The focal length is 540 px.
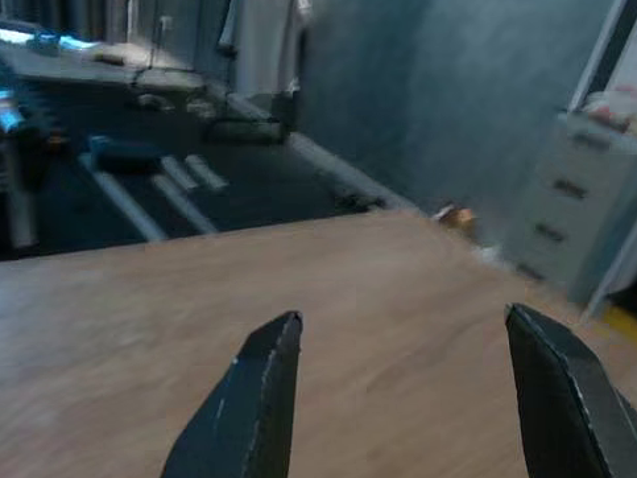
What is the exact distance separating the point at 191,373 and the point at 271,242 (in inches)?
7.81

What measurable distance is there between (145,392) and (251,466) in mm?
279

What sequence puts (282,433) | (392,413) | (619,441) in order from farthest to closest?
1. (392,413)
2. (282,433)
3. (619,441)

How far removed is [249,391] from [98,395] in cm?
27.2

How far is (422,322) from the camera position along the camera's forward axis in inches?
17.68

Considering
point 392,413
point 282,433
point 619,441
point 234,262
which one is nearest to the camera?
point 619,441

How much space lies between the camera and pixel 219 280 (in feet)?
1.458

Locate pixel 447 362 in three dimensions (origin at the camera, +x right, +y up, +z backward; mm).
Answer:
(99, -95, -405)

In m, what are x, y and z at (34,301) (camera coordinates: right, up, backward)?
(-0.191, -0.043, -0.379)

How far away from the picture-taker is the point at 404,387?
37.0 centimetres

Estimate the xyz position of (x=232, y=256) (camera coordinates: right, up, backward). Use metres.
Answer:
(-0.075, -0.016, -0.484)

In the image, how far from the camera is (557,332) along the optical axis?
0.289 feet

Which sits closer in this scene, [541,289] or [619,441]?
[619,441]

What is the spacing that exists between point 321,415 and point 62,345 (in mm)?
167

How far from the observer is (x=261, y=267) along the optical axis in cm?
47.7

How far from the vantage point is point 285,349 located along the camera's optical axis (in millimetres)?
95

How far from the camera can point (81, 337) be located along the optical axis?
355 mm

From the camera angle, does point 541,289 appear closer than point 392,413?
No

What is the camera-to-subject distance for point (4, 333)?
0.346 m

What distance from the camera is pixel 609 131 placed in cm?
141.1

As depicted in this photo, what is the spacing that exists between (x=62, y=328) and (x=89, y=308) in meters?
0.026

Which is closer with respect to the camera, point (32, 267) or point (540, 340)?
point (540, 340)

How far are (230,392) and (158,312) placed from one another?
332mm
